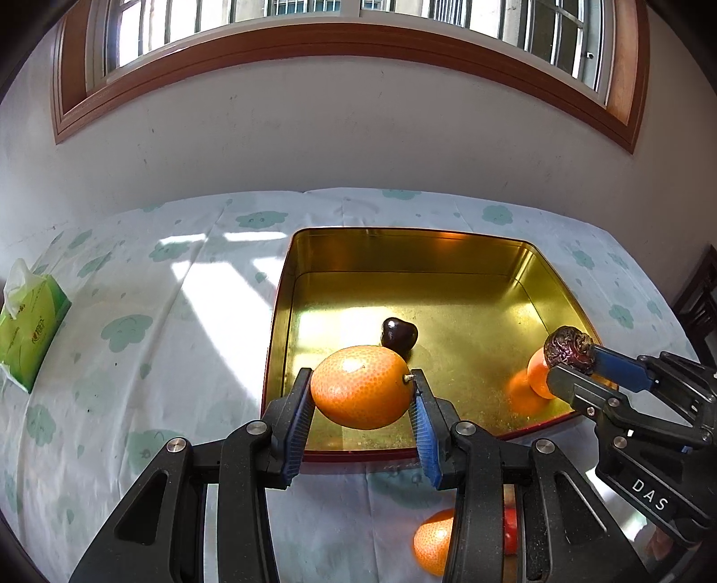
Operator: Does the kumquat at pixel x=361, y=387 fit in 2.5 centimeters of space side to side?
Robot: nope
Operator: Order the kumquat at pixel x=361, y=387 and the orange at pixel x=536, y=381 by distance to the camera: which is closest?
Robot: the kumquat
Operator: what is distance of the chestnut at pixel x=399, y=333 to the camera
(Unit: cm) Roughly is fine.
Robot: 19 centimeters
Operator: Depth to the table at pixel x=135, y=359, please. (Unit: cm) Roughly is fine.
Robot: 17 centimeters
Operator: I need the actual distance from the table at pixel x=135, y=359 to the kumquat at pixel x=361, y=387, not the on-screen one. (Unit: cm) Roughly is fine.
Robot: 21 centimeters
